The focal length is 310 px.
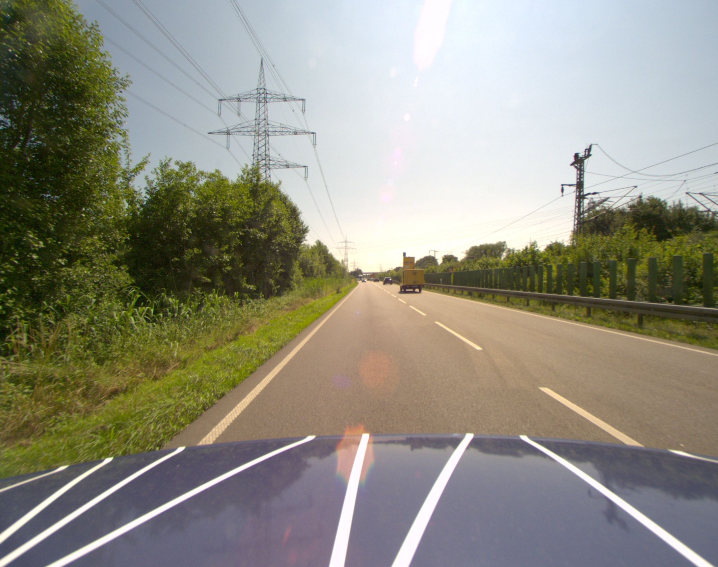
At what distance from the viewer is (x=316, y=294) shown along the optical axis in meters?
24.9

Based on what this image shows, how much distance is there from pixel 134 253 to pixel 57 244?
4.09 meters

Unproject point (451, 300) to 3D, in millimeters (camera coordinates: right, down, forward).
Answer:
(6253, 1125, 20471)

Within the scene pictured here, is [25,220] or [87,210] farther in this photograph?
[87,210]

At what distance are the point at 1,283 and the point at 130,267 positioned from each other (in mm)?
5606

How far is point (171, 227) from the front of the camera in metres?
10.1

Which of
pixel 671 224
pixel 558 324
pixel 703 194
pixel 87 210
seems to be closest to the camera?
pixel 87 210

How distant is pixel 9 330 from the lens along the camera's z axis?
5.82 meters

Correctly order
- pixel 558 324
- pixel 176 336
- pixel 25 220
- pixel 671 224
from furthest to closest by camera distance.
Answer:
pixel 671 224 > pixel 558 324 > pixel 176 336 > pixel 25 220

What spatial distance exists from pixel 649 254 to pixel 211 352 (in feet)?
55.2

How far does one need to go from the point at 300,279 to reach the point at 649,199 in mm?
51164

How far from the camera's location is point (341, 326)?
1088 centimetres

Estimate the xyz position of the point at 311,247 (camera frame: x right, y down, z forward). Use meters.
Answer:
(-5.84, -4.43, 38.23)

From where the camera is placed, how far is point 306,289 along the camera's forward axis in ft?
85.3

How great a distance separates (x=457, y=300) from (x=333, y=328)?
12.6 meters

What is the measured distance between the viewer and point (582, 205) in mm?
23986

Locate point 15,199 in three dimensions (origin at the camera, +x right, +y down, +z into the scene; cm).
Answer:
(-576, -141, 530)

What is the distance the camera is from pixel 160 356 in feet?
20.9

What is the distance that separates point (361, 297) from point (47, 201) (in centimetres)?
2103

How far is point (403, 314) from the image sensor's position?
1355cm

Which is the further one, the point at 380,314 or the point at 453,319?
the point at 380,314

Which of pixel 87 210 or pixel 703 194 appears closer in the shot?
pixel 87 210

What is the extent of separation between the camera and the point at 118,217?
30.3 ft
